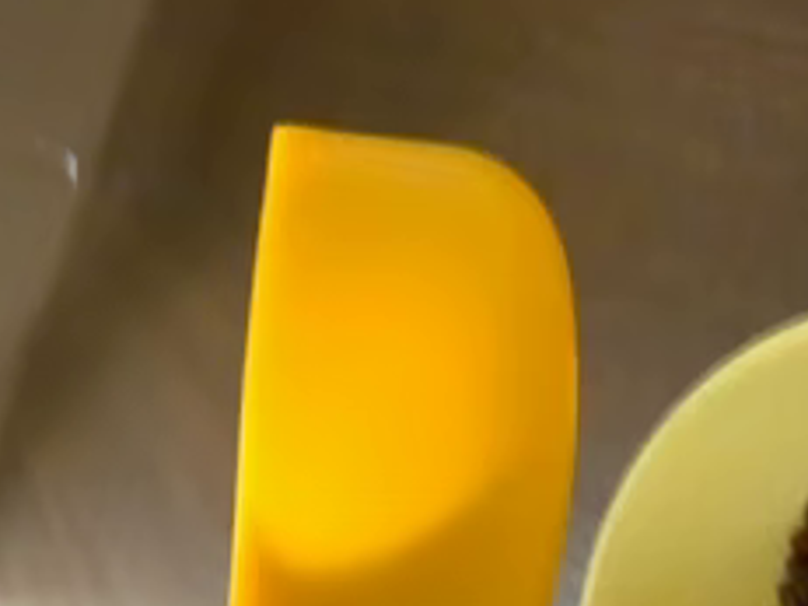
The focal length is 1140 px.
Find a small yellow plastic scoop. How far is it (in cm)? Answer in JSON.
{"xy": [410, 359], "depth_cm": 9.8}
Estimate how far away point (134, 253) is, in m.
0.775
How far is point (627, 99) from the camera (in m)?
0.380
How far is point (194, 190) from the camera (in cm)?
70.2
